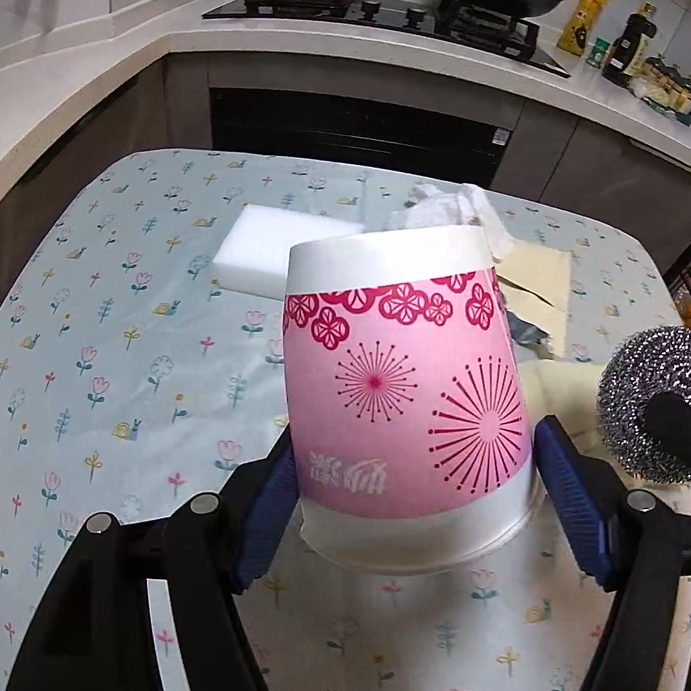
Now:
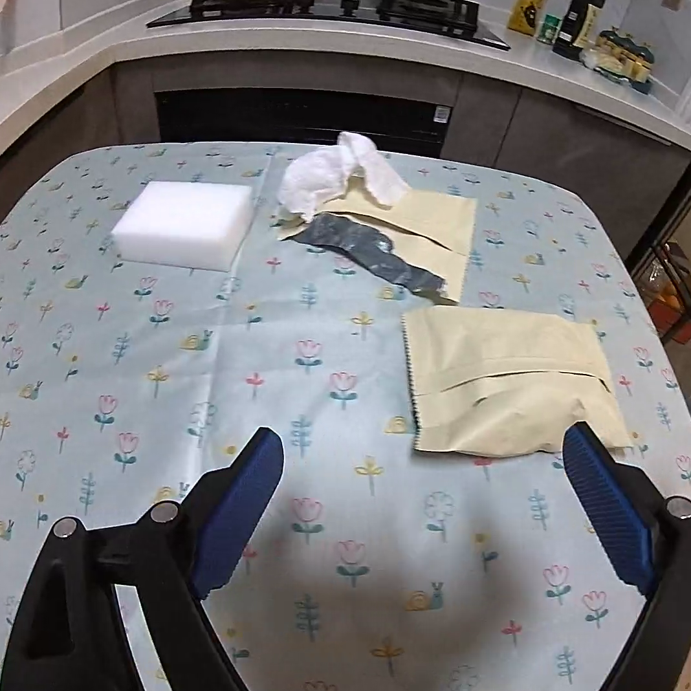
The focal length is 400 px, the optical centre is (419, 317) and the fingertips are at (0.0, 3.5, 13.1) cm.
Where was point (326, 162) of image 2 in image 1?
[446, 211]
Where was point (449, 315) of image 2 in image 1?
[556, 370]
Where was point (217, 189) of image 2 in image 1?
[328, 223]
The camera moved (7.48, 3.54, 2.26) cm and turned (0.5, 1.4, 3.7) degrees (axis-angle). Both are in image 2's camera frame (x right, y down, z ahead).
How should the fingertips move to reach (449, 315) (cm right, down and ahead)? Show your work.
Same point in image 1: (556, 370)
Lens distortion: too large to triangulate
Depth by eye ≈ 25.5 cm
Right of the camera = (x - centre x) * depth / focal length = (449 - 419) * 25.5 / 400 = 1.9 cm
Down from the camera = (y - centre y) * depth / focal length = (315 - 317) * 25.5 / 400 = -0.1 cm
From the fingertips = (right, down, depth) - fingertips = (1.9, -0.1, 25.5) - (0.0, 3.5, 13.1) = (1.9, -3.6, 12.4) cm
Would closing now pinch that exact spot? no
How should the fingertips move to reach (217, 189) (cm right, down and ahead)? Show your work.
Same point in image 1: (328, 223)
Lens distortion: too large to triangulate
Depth by eye ≈ 26.9 cm
Right of the camera ≈ -15.6 cm
Down from the camera ≈ -9.9 cm
From the fingertips = (right, down, depth) - fingertips = (-15.6, -9.9, 26.9) - (0.0, 3.5, 13.1) = (-15.6, -13.4, 13.8) cm
Would closing now pinch that exact spot? no
